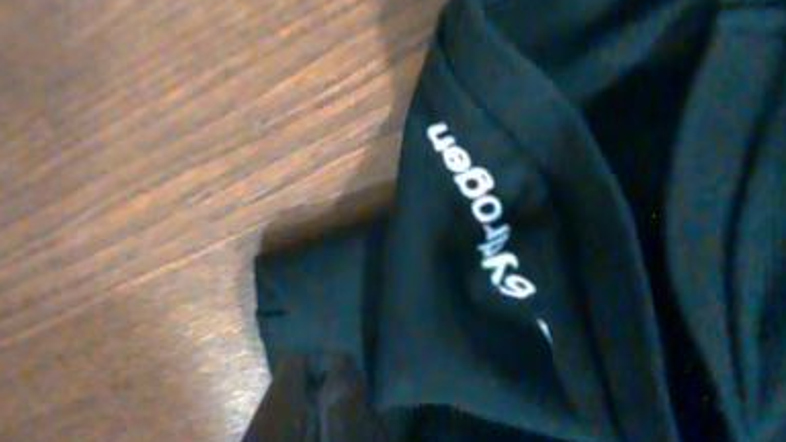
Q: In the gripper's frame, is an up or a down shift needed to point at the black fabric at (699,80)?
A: up
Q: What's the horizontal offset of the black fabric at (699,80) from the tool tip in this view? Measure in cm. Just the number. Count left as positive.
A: -7.9
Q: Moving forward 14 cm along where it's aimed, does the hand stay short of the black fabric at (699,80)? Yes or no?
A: no
